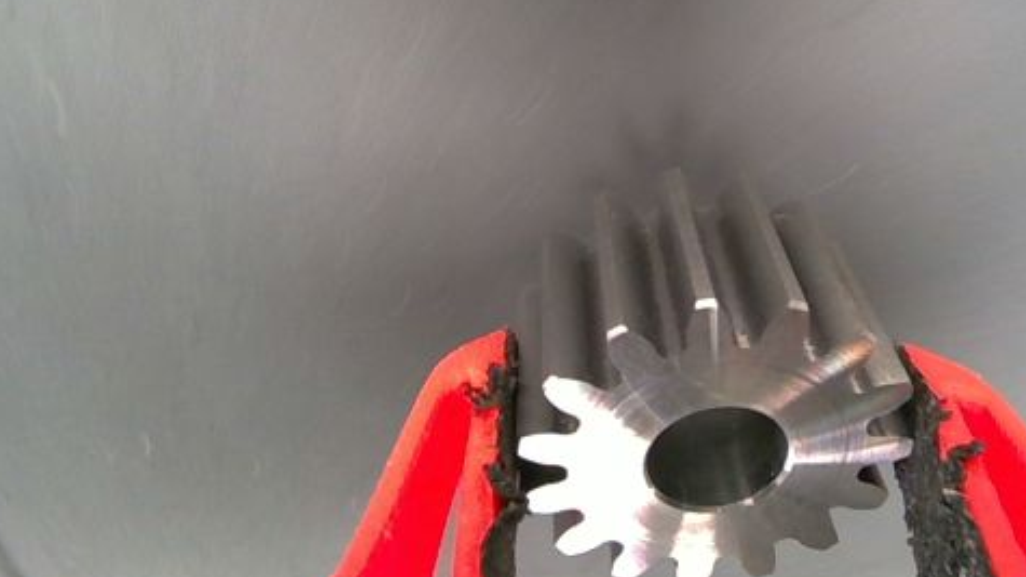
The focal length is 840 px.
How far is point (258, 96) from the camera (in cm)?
12.0
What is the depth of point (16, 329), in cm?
12.8
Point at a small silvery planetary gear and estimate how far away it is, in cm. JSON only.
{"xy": [720, 366], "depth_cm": 8.1}
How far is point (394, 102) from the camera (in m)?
0.123
